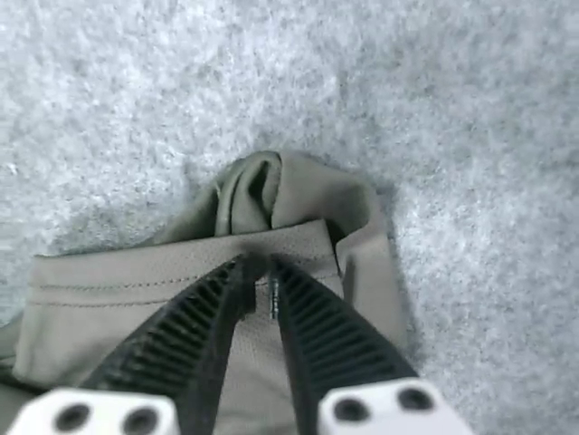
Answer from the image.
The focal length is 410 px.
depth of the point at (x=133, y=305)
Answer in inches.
Looks like 5.6 inches.
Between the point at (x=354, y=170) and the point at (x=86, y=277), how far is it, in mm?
Straight line: 99 millimeters.
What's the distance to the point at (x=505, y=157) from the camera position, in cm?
I'd estimate 13.1 centimeters.
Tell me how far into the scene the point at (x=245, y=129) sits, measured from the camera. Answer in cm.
Around 13.3 centimeters.
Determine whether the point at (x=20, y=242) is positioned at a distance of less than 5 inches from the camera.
nope
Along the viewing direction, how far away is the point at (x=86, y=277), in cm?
Looks like 14.3 centimeters.
